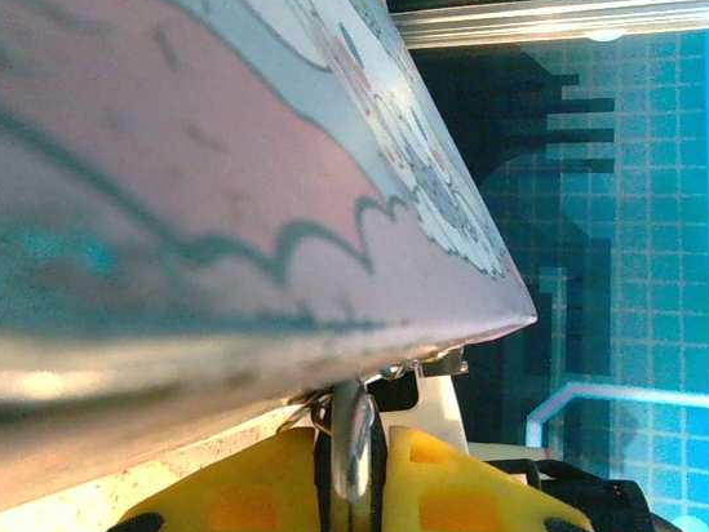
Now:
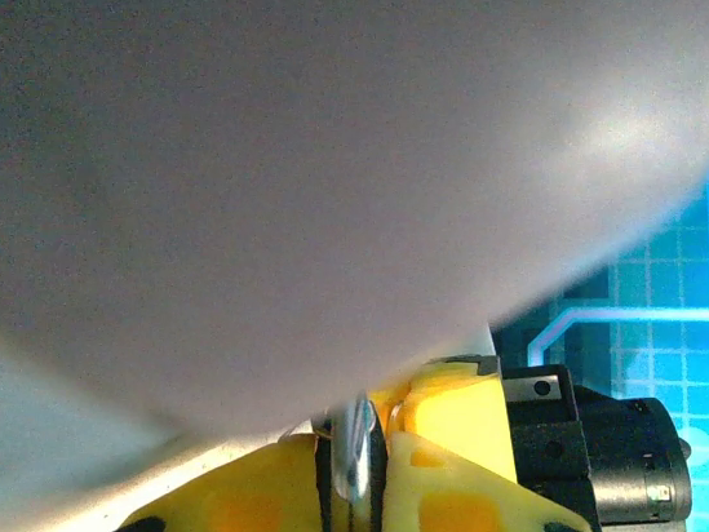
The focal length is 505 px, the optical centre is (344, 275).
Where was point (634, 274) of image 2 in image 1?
[636, 353]
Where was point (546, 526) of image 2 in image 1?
on the gripper
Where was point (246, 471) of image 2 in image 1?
on the gripper
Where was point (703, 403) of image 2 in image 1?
[702, 492]
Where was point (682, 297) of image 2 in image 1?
[683, 381]
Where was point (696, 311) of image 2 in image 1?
[697, 397]
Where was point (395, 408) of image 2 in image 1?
hidden
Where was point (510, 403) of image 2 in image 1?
hidden
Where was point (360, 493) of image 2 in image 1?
moved
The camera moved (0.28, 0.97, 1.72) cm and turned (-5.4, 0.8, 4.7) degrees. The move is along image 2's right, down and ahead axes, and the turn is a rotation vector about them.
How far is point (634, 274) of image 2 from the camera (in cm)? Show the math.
In image 1: (636, 353)
Lens distortion: small
Without the rotation = (636, 353) rotated by (5.4, -0.8, -4.7) degrees = (628, 281)
Parallax in y = 281 - 274 = 7 px, too small to triangulate
Depth ≈ 60.2 cm
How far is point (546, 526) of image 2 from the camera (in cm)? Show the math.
In image 1: it moves with the camera, so can't triangulate
Depth ≈ 6.0 cm
